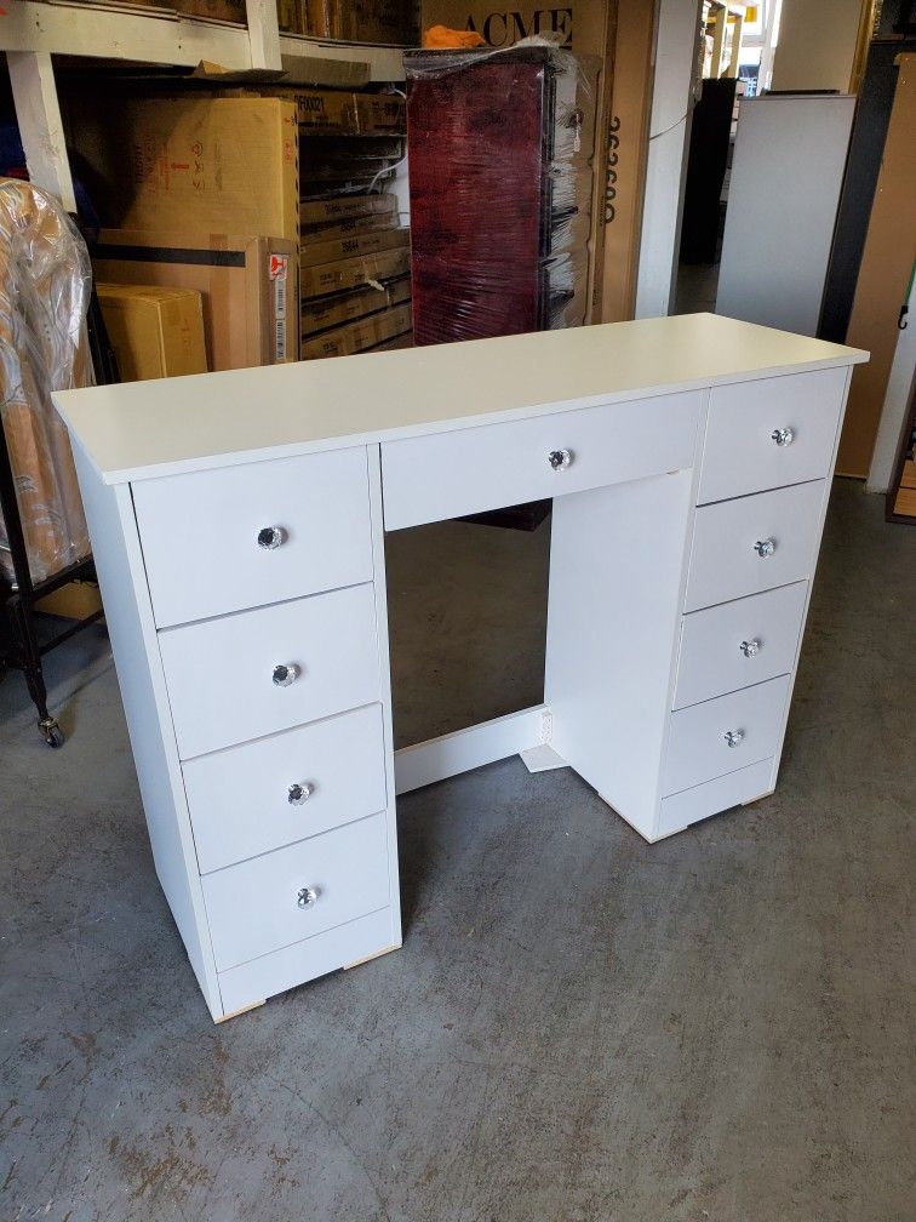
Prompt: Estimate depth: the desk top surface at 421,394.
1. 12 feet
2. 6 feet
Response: 2

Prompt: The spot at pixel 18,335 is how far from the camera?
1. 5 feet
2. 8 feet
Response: 2

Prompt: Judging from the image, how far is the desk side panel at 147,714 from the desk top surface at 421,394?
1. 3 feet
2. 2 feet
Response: 2

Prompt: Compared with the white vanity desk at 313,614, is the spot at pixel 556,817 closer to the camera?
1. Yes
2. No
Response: 2

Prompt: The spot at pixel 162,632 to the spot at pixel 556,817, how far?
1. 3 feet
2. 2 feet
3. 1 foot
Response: 1

